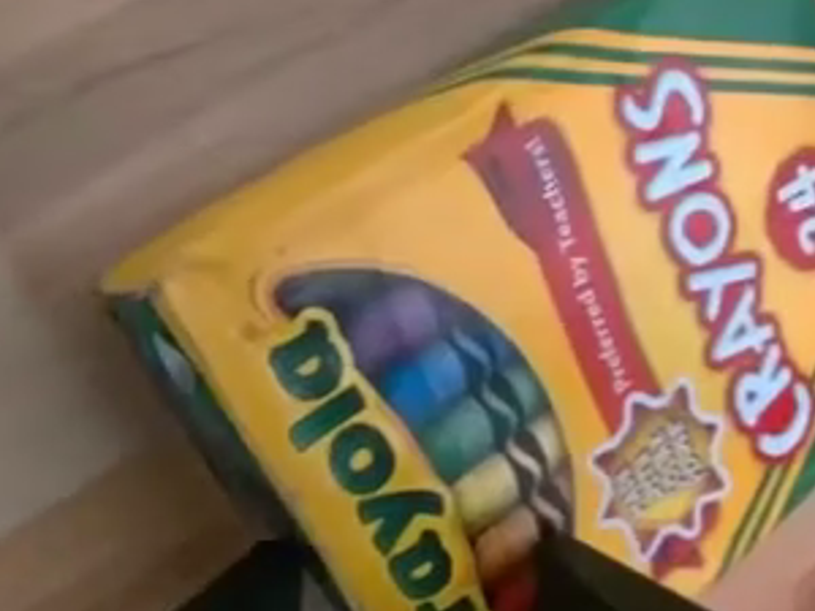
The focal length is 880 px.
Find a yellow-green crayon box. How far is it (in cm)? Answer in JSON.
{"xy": [634, 286], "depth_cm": 9.7}
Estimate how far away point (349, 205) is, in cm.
8.2
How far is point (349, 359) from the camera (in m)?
0.084
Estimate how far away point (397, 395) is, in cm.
8.6
